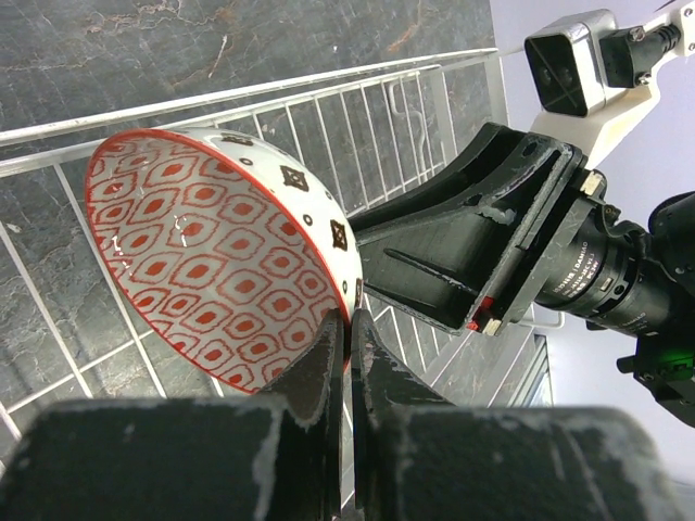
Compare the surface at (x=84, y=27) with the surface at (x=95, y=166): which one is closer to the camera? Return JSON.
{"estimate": "surface at (x=95, y=166)"}

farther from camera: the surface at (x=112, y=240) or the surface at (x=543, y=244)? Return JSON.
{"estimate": "surface at (x=543, y=244)"}

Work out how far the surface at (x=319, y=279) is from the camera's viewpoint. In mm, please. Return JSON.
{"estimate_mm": 173}

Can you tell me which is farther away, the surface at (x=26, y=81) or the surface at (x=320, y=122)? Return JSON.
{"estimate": "surface at (x=320, y=122)"}

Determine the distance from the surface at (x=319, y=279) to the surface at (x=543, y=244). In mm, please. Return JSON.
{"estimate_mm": 105}

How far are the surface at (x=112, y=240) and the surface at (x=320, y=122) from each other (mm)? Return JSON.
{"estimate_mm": 215}

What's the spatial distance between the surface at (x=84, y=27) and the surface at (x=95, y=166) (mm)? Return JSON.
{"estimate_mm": 117}

